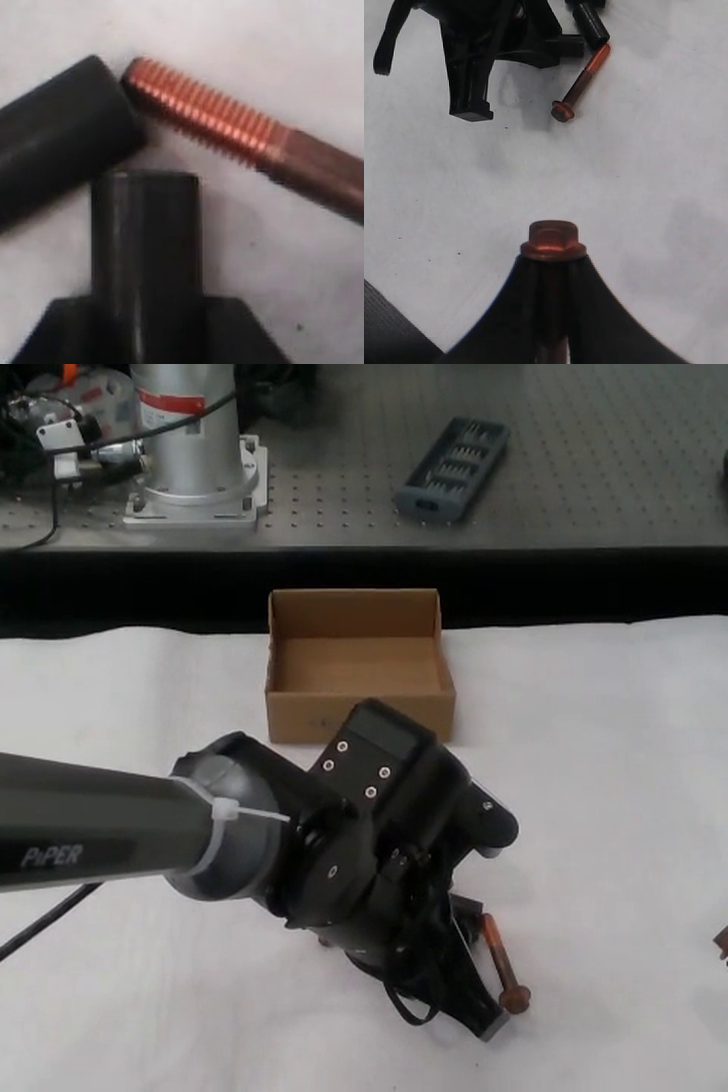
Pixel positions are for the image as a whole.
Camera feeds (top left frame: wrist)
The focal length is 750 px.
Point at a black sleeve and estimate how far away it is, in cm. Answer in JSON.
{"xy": [145, 232], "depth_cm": 10.8}
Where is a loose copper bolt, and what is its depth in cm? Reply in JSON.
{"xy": [349, 194], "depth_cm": 11.0}
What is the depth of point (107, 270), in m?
0.11
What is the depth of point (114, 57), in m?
0.12
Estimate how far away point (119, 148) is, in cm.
10.9
